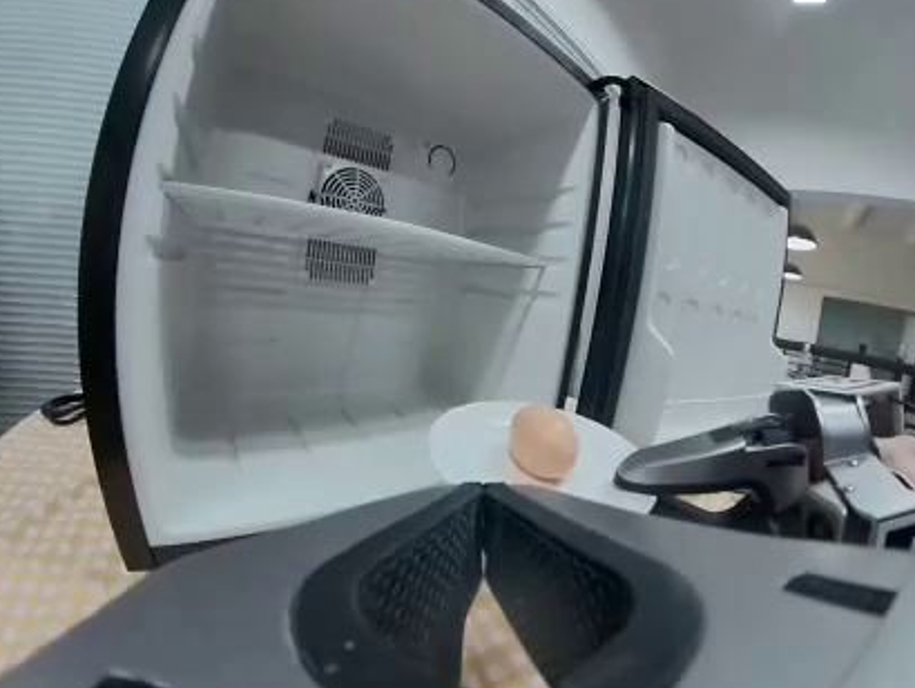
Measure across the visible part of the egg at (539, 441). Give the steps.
Actual span ~ 4.1 cm
Edge pixels: (513, 435), (575, 451)
Span in pixels = sqrt((575 - 513)**2 + (451 - 435)**2) = 64 px
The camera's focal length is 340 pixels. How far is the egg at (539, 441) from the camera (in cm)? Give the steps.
Depth = focal length * actual span / span in pixels = 340 * 4.1 / 64 = 21.8 cm
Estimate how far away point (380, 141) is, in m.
0.40
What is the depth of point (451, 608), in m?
0.08
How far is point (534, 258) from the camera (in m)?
0.39
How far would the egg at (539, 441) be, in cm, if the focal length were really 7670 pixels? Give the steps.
Depth = focal length * actual span / span in pixels = 7670 * 4.1 / 64 = 491.4 cm
